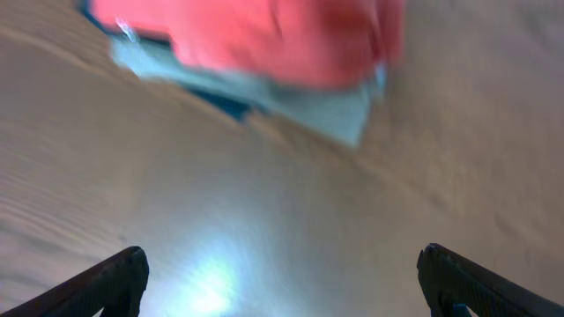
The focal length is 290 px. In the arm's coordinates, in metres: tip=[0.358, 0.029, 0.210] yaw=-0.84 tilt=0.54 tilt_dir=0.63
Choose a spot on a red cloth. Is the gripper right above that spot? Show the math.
Red cloth: pixel (315, 43)
Going straight down, the gripper lands at: (271, 206)
Offset right in the picture: about 0.031 m
Offset up in the picture: about 0.128 m
Picture right, in the arm's axes = (cos(yaw), sin(yaw)) = (cos(-0.84), sin(-0.84)) = (0.667, -0.745)
Picture up, in the arm's axes = (-sin(yaw), cos(yaw)) = (0.745, 0.667)
Move = offset right * picture right + offset up * picture up = 0.031 * (0.667, -0.745) + 0.128 * (0.745, 0.667) = (0.116, 0.062) m
Target = tip + move = (0.358, 0.029) + (0.116, 0.062) = (0.474, 0.091) m
Length of the move = sqrt(0.116^2 + 0.062^2) = 0.132 m
Lined up (within 0.02 m)? 0.132 >= 0.02, so no
